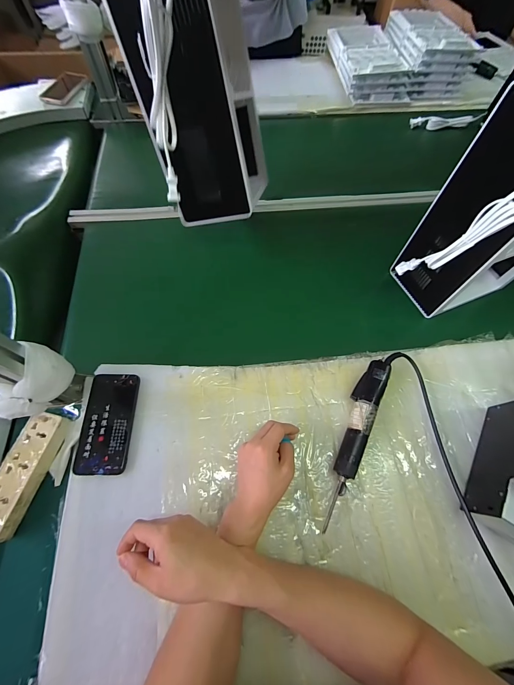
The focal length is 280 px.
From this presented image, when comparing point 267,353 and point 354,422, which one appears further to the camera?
point 267,353

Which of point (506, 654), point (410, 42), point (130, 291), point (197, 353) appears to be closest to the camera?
point (506, 654)

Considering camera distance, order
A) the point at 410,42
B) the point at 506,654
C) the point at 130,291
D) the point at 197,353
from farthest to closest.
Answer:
the point at 410,42 → the point at 197,353 → the point at 130,291 → the point at 506,654

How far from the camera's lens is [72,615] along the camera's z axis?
1.186 feet

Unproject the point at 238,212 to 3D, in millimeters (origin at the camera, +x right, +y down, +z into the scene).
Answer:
(-34, -235, 509)

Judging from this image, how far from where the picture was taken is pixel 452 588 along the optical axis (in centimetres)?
38.6

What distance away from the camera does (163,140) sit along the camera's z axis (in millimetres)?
383

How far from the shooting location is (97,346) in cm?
66.3

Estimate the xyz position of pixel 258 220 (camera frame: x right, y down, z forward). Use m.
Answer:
(0.003, -0.332, 0.769)

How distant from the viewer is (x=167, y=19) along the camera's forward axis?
0.328 meters

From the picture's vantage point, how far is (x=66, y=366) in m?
0.421

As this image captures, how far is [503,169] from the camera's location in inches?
14.10

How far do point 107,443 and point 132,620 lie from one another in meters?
0.226

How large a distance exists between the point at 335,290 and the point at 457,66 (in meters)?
0.908

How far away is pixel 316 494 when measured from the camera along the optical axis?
431 mm

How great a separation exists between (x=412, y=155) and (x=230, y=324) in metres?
0.856

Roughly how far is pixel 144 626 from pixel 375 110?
4.561 ft

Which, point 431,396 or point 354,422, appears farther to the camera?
point 431,396

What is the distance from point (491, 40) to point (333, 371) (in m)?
1.702

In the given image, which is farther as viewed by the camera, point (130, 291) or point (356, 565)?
point (130, 291)

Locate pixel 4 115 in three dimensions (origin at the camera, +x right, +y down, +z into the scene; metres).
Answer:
(-0.756, -0.679, 0.843)

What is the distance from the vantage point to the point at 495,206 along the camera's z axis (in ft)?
1.214

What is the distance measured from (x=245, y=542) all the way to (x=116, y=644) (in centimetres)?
20.2
